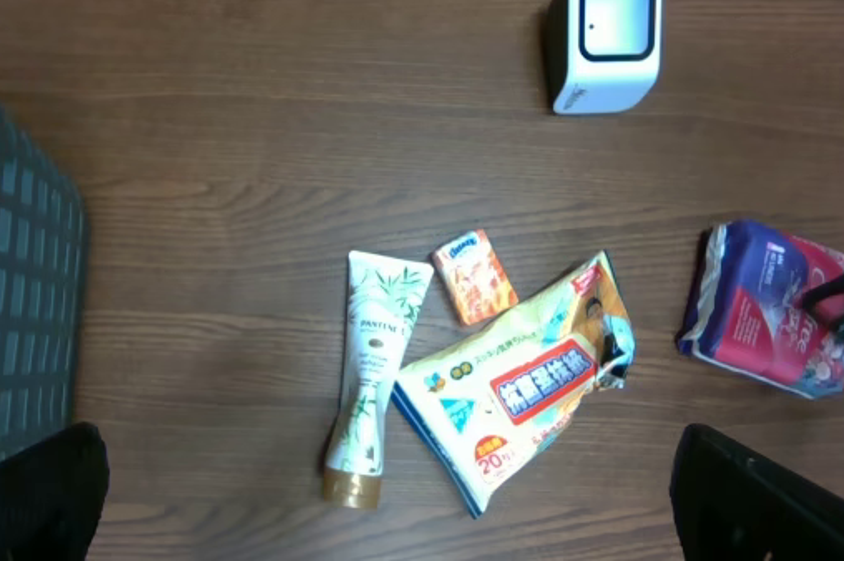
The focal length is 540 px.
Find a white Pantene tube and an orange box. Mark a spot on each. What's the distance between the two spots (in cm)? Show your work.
White Pantene tube: at (386, 279), depth ≈ 48.1 cm
Orange box: at (467, 263), depth ≈ 48.3 cm
Difference across the image ≈ 7.4 cm
Depth difference = 48.3 - 48.1 = 0.2 cm
Straight-line distance = √(difference across the image² + depth difference²) = √(7.4² + 0.2²) = 7.4 cm
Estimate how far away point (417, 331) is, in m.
0.50
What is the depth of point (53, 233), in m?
0.39
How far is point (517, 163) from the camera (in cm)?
53.4
